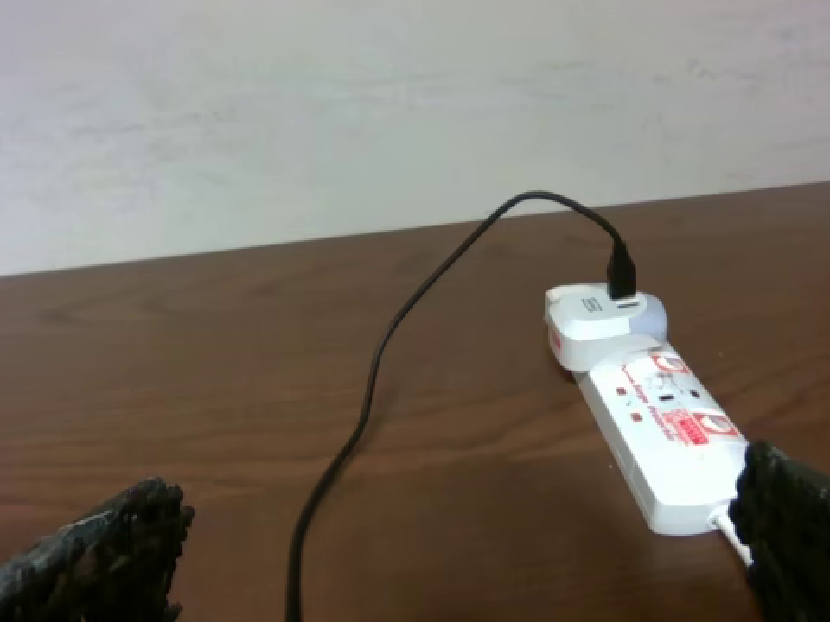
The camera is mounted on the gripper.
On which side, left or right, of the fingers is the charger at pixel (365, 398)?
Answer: For the charger at pixel (365, 398), it's left.
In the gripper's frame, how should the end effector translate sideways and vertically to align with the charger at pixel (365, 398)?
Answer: The gripper should go 4.9 cm left and 13.4 cm down.
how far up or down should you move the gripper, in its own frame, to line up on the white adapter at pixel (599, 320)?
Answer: The gripper should go 7.4 cm down.
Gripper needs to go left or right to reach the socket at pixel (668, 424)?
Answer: I'm going with right.
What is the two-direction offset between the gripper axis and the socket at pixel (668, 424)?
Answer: In the tool frame, pointing the fingers straight at the socket at pixel (668, 424) calls for a shift of 12.1 cm right and 10.7 cm down.
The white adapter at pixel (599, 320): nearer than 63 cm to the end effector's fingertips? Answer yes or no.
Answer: Yes
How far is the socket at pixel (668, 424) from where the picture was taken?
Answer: 29.5 cm.
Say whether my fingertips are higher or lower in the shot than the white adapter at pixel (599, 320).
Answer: The fingertips are lower in the shot.
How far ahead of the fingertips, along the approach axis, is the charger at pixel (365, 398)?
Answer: It's 23.7 cm.
